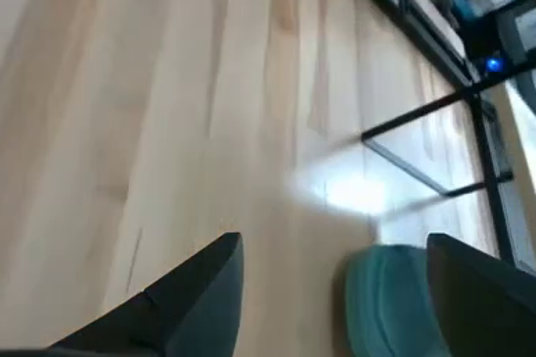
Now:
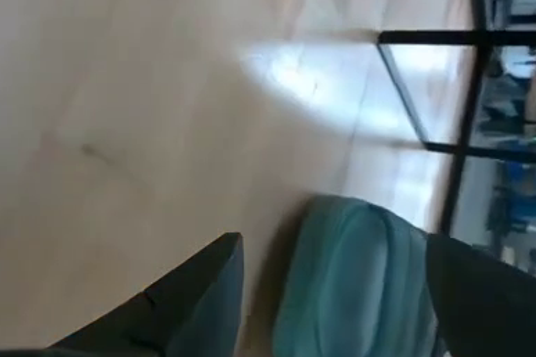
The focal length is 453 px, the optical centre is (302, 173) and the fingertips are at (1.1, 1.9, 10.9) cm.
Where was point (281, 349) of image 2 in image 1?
[361, 355]
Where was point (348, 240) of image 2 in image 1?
[387, 274]
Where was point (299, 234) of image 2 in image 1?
[346, 280]
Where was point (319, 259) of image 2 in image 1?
[363, 288]
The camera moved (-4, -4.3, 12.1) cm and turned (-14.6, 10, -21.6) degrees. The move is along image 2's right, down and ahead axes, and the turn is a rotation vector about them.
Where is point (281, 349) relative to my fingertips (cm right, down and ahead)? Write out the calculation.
Same point in image 1: (361, 355)
Lens distortion: small
Without the rotation = (361, 355) rotated by (14.6, -10, 21.6) degrees = (236, 227)
Shift in y = 227 - 349 = -122 px
Pixels from centre = 227 - 173 = 54 px
Depth = (focal length * move down - pixels from centre * move ahead) / shift = (453 * (-4.3) - 54 * 12.1) / (-122) = (-1947.9 - 653.4) / (-122) = -2601.3 / (-122) = 21.3 cm
Right of the camera = (x - centre x) * depth / focal length = (281 - 302) * 21.3 / 453 = -1.0 cm
Down from the camera = (y - centre y) * depth / focal length = (349 - 173) * 21.3 / 453 = 8.3 cm
From the fingertips = (right, down, depth) - fingertips = (-1.0, 8.3, 21.3) - (1.1, 1.9, 10.9) = (-2.1, 6.4, 10.4) cm
Between the fingers? no
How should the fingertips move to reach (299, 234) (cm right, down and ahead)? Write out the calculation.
Same point in image 1: (346, 280)
Lens distortion: small
Without the rotation = (346, 280) rotated by (14.6, -10, 21.6) degrees = (248, 159)
Shift in y = 159 - 234 = -75 px
Pixels from centre = 159 - 173 = -14 px
Depth = (focal length * move down - pixels from centre * move ahead) / shift = (453 * (-4.3) - (-14) * 12.1) / (-75) = (-1947.9 - (-169.4)) / (-75) = -1778.5 / (-75) = 23.7 cm
Right of the camera = (x - centre x) * depth / focal length = (299 - 302) * 23.7 / 453 = -0.2 cm
Down from the camera = (y - centre y) * depth / focal length = (234 - 173) * 23.7 / 453 = 3.2 cm
From the fingertips = (right, down, depth) - fingertips = (-0.2, 3.2, 23.7) - (1.1, 1.9, 10.9) = (-1.3, 1.3, 12.8) cm
Between the fingers? no
